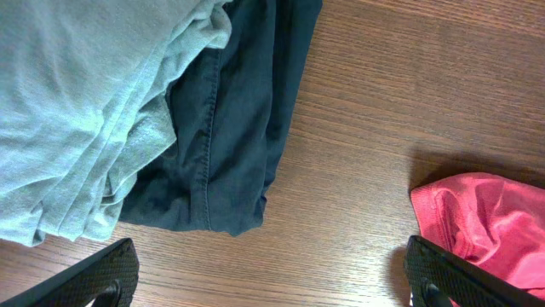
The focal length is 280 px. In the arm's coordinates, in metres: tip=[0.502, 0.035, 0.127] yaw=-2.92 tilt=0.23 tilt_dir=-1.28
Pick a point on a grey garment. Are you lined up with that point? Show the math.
Grey garment: pixel (95, 54)
Spot straight below the gripper: (275, 165)
Error right in the image: about -0.078 m
Error up in the image: about 0.069 m
Image right, in the arm's axes = (cos(yaw), sin(yaw)) = (cos(-2.92), sin(-2.92)) = (-0.976, -0.220)
Image up, in the arm's axes = (-sin(yaw), cos(yaw)) = (0.220, -0.976)
Move = error right * image right + error up * image up = -0.078 * (-0.976, -0.220) + 0.069 * (0.220, -0.976) = (0.091, -0.050) m
Target = tip + move = (0.502, 0.035) + (0.091, -0.050) = (0.593, -0.015) m
Distance to move = sqrt(0.091^2 + (-0.050)^2) = 0.104 m
Lined up (within 0.02 m)? 0.104 >= 0.02, so no
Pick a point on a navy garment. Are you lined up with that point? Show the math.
Navy garment: pixel (201, 187)
Spot straight below the gripper: (275, 165)
Error right in the image: about -0.049 m
Error up in the image: about -0.007 m
Image right, in the arm's axes = (cos(yaw), sin(yaw)) = (cos(-2.92), sin(-2.92)) = (-0.976, -0.220)
Image up, in the arm's axes = (-sin(yaw), cos(yaw)) = (0.220, -0.976)
Move = error right * image right + error up * image up = -0.049 * (-0.976, -0.220) + (-0.007) * (0.220, -0.976) = (0.046, 0.018) m
Target = tip + move = (0.502, 0.035) + (0.046, 0.018) = (0.548, 0.053) m
Distance to move = sqrt(0.046^2 + 0.018^2) = 0.049 m
Lined up (within 0.02 m)? 0.049 >= 0.02, so no
